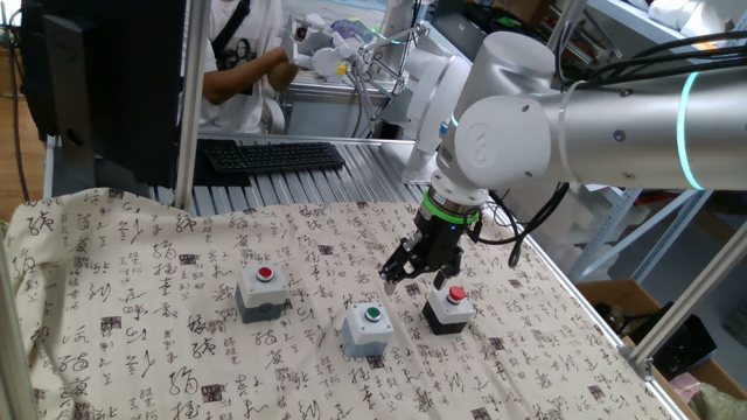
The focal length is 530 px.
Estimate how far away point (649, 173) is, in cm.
43.6
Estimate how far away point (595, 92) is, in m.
0.469
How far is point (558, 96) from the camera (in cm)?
50.2
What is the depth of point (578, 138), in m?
0.469
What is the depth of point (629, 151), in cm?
43.6
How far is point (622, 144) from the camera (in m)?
0.439
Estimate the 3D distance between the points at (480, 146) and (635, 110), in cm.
15.9
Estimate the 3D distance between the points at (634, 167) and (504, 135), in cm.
12.7
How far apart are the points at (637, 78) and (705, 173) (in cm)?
10.0
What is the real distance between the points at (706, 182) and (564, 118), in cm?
12.6
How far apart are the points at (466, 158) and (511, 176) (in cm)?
5.7
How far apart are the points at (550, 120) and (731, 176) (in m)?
0.152
